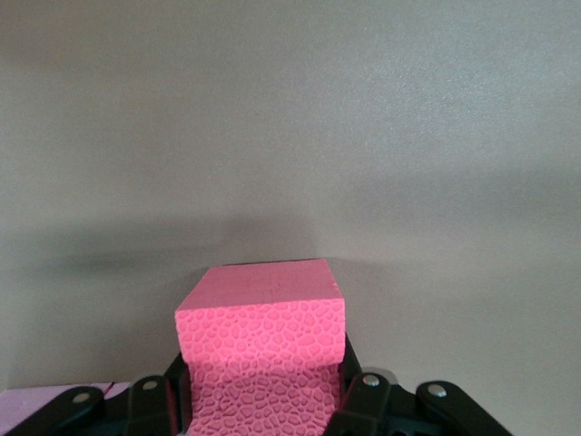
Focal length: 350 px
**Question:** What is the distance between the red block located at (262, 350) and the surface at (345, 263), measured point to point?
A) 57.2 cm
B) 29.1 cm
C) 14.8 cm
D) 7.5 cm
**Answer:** D

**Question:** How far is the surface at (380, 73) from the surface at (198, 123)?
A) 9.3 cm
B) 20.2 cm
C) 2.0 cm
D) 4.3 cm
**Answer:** A

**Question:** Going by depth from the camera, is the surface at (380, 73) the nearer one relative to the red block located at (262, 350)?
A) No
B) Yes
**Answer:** A

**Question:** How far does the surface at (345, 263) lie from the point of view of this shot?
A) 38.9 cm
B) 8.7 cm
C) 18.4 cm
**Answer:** C

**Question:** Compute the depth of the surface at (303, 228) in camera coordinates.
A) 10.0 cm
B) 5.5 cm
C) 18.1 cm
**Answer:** C

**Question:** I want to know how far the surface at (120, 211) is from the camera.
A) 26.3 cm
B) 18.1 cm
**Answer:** B

